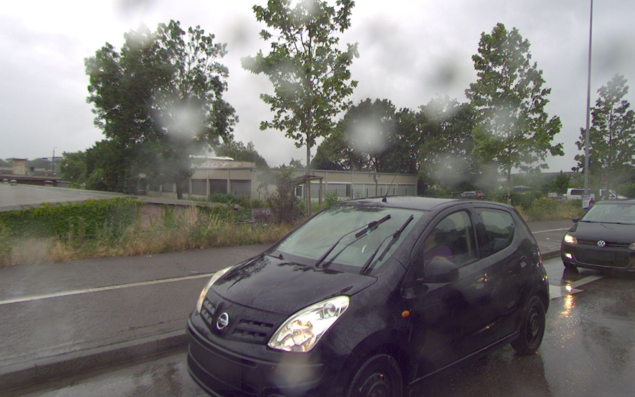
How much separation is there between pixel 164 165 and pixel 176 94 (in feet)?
19.5

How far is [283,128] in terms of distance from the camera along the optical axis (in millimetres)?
12380

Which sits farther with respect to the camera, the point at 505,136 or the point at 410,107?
the point at 410,107

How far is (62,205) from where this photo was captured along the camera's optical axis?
1724 centimetres

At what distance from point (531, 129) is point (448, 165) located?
39.8m

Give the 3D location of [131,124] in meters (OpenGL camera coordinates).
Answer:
(-13.59, 5.21, -31.45)

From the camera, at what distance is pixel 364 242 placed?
15.3 feet

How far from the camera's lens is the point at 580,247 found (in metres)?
8.75

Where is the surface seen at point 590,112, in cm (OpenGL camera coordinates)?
(1469, 449, -2432)

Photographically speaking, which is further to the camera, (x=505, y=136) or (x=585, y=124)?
(x=585, y=124)

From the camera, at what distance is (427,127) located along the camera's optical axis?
6714cm

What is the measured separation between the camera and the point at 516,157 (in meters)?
19.2

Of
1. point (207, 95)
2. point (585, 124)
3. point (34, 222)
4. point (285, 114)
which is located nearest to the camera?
point (285, 114)

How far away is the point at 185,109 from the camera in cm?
3492

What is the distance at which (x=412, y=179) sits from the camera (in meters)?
66.2

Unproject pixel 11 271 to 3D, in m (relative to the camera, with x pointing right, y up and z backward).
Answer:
(-4.46, -1.02, -6.23)

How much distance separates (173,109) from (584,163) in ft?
97.0

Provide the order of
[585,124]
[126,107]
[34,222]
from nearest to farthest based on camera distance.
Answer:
[34,222] → [585,124] → [126,107]

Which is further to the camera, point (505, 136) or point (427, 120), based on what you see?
point (427, 120)

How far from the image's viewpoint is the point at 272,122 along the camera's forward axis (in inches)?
485

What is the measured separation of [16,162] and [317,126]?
5907 cm

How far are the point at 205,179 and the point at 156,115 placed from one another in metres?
21.9

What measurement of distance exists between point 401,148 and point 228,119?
1677 inches
